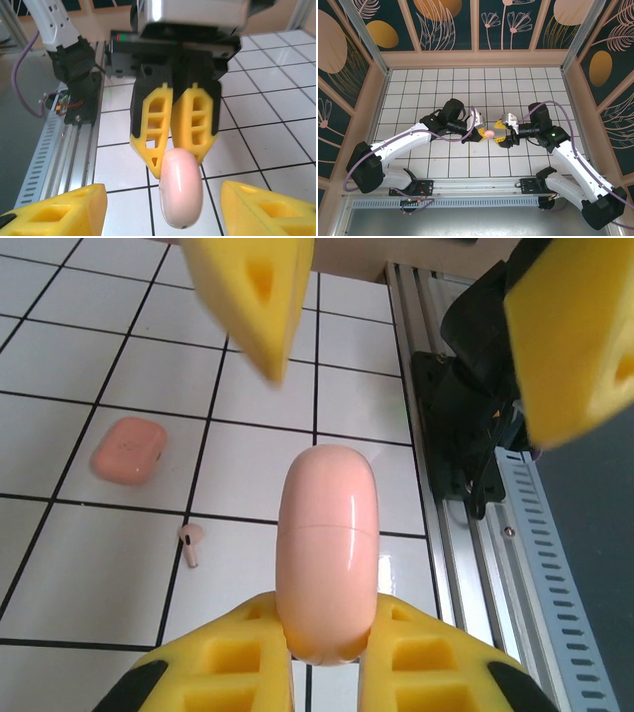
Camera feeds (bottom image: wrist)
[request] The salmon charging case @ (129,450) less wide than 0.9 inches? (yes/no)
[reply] no
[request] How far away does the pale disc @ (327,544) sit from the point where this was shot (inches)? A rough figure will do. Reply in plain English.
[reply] By my estimate, the pale disc @ (327,544) is 3 inches from the camera.
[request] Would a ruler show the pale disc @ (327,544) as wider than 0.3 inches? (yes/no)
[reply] yes
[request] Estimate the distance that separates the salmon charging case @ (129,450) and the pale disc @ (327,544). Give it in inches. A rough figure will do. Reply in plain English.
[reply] Between the salmon charging case @ (129,450) and the pale disc @ (327,544), the distance is 11 inches.
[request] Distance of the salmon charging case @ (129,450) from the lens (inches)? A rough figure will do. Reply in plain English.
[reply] The depth at the salmon charging case @ (129,450) is 12 inches.
